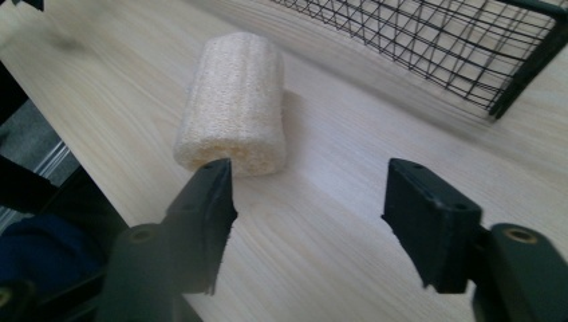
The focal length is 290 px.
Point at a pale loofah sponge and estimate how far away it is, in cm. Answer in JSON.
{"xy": [231, 124], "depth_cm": 15.0}
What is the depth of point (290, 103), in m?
0.22
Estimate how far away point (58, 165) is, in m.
1.08
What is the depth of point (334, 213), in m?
0.18
